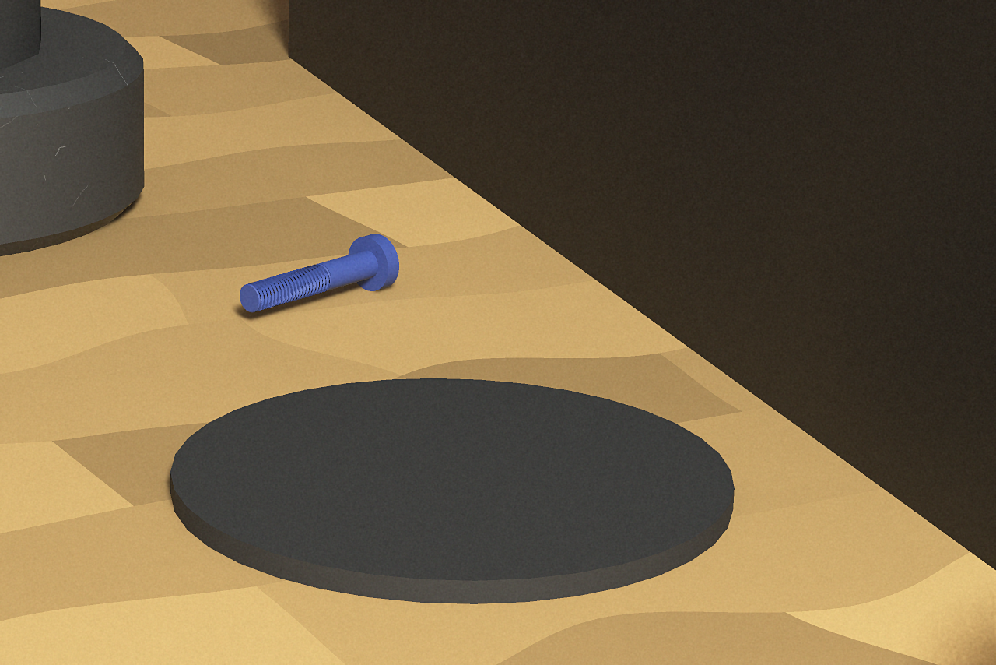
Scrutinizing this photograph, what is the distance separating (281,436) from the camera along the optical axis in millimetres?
564

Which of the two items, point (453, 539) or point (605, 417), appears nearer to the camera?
point (453, 539)

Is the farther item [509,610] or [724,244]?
[724,244]

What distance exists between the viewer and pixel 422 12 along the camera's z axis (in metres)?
0.75

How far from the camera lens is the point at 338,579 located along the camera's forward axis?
0.51 metres

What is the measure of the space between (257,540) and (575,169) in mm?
181

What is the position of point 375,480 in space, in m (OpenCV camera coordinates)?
(-0.021, 0.025, 0.545)

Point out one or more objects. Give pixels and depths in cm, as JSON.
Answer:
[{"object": "coaster", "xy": [452, 490], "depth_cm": 54.1}]

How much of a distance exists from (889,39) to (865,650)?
4.37 inches

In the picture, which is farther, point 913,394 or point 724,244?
point 724,244

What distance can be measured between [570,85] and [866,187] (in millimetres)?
131

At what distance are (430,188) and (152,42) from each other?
6.14 inches

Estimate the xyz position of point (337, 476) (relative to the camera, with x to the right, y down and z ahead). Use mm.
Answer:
(-27, 25, 546)

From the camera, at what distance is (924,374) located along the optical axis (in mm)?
543

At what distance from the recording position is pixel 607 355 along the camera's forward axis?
62.4 centimetres

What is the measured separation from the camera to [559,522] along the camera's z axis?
0.53 m

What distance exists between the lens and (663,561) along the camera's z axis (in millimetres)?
519

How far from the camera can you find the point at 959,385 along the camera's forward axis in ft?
1.75
